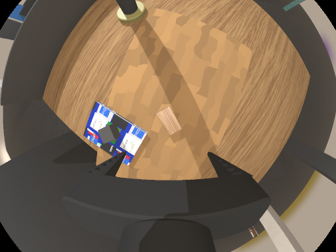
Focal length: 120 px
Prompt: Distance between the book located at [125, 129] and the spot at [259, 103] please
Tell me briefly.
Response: Somewhere around 16.5 inches.

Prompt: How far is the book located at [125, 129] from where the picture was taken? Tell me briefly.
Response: Close to 12.2 inches.

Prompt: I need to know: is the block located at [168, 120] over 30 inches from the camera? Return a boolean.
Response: False

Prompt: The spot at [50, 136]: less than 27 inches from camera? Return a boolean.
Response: False

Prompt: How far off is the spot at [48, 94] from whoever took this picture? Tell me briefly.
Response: Approximately 11.7 inches.

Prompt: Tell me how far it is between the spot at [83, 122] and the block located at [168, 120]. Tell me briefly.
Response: Best guess: 11.0 inches.

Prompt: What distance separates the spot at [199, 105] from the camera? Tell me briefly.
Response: About 12.2 inches.

